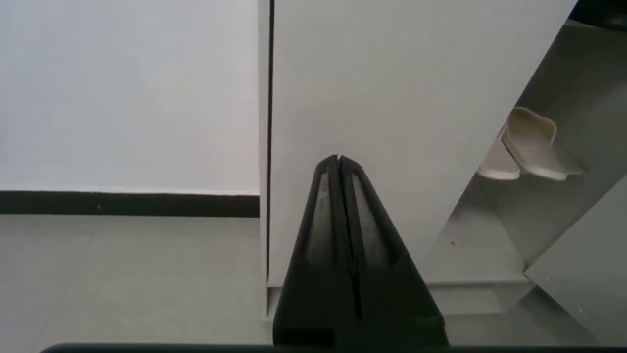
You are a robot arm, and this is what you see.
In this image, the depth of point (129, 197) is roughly 764 mm.
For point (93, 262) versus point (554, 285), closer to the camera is point (554, 285).
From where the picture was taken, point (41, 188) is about 738 mm away.
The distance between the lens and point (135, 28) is 526 mm.
